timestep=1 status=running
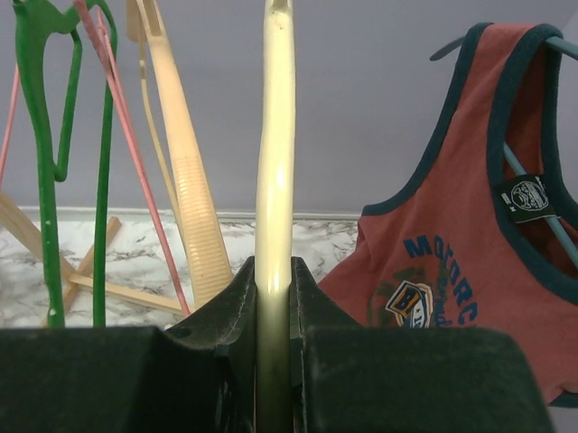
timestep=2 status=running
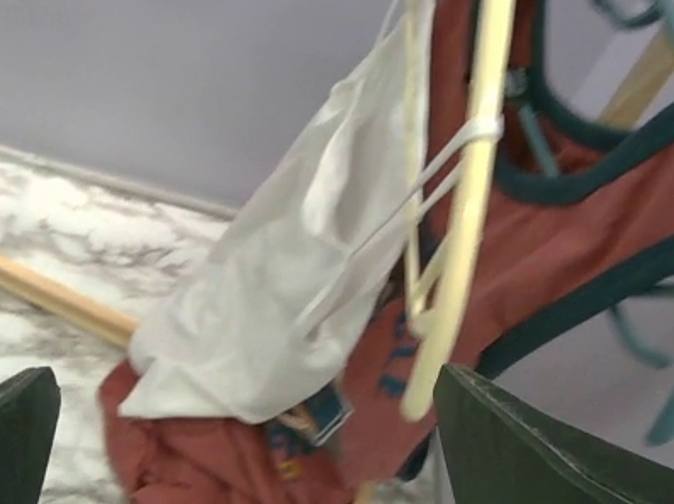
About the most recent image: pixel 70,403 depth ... 59.0 centimetres.
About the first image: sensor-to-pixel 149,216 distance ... 70.3 centimetres.
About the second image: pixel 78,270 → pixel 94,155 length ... 17.8 centimetres.
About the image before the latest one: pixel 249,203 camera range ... 72.0 centimetres.
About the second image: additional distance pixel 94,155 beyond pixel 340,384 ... 35.2 centimetres.
